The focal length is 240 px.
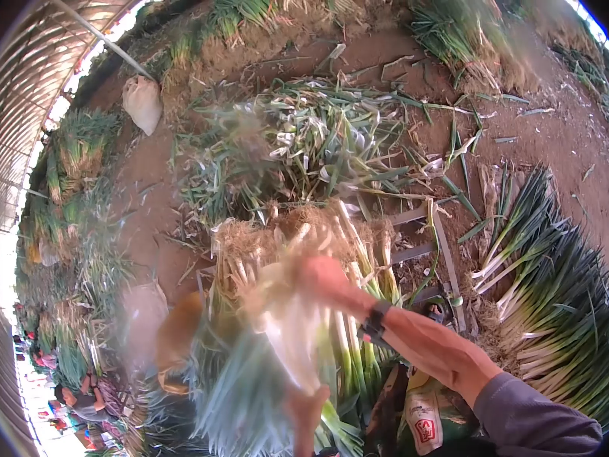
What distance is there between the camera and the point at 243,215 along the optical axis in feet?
4.370

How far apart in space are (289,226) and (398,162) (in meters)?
0.767

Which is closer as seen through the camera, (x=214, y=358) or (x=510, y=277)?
(x=214, y=358)

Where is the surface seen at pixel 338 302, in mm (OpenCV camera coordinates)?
(51, 112, 342)

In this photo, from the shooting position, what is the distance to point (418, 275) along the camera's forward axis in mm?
1049

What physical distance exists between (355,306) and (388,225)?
610 mm

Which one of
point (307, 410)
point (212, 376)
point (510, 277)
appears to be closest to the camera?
point (307, 410)

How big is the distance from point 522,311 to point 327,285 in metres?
1.061

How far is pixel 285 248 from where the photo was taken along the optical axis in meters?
0.690

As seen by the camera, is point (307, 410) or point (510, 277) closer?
point (307, 410)

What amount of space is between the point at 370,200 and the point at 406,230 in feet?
0.786

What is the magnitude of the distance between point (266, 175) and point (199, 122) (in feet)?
3.428

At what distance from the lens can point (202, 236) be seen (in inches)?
57.23

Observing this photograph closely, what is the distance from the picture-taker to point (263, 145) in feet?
3.912

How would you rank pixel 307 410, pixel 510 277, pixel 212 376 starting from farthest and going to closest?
pixel 510 277 > pixel 212 376 > pixel 307 410

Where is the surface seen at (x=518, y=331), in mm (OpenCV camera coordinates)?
(961, 450, 635)

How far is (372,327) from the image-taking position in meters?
0.329

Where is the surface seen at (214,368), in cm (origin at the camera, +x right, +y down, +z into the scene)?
(-31.4, 47.5, 65.9)

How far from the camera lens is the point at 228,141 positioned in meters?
1.275

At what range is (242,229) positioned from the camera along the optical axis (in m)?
0.836

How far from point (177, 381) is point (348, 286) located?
1234mm

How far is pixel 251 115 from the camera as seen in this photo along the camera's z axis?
4.099 feet
